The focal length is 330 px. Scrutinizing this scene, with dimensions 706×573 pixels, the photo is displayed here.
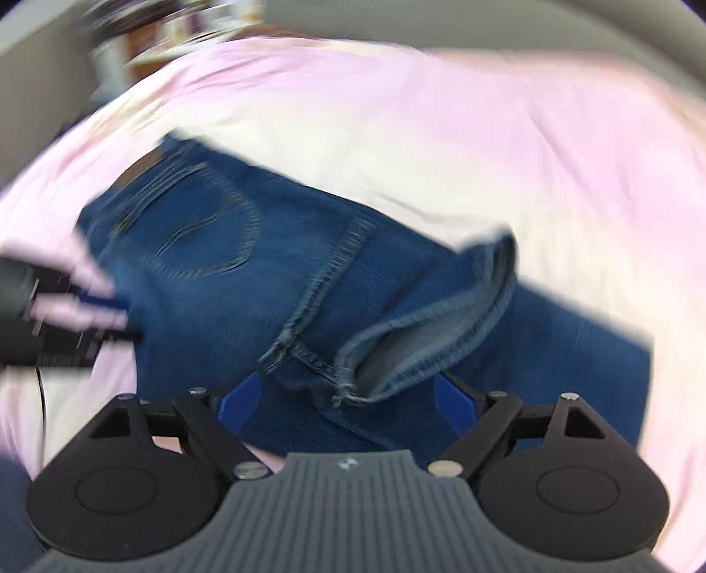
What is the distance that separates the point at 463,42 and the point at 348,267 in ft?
2.193

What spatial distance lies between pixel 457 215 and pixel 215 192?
0.271 metres

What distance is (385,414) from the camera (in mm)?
200

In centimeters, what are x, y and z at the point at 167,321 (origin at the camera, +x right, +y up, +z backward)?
(-16.8, -2.2, -26.1)

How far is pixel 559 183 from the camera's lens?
1.136 ft

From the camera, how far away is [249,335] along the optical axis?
0.259 meters

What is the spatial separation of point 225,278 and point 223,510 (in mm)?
277

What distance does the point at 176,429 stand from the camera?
3.05 inches

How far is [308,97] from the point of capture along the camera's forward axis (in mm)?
451

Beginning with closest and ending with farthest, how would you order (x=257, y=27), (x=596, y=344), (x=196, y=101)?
(x=596, y=344) → (x=196, y=101) → (x=257, y=27)

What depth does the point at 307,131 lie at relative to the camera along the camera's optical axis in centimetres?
40.2

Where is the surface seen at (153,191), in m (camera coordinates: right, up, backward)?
(-0.249, 0.131, -0.337)

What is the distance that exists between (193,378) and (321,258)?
155 mm

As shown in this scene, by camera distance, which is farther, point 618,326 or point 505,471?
point 618,326

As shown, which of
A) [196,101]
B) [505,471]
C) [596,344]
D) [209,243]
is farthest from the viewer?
[196,101]

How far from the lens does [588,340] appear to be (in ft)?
0.801

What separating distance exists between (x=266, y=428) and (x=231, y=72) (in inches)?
26.89

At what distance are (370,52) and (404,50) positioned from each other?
8.9cm

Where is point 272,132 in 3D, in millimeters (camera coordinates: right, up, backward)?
(-114, 227, -405)

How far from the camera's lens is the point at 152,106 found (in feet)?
1.682

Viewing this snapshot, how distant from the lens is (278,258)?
0.306 metres

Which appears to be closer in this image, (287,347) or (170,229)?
(287,347)

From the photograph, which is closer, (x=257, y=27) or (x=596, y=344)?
(x=596, y=344)
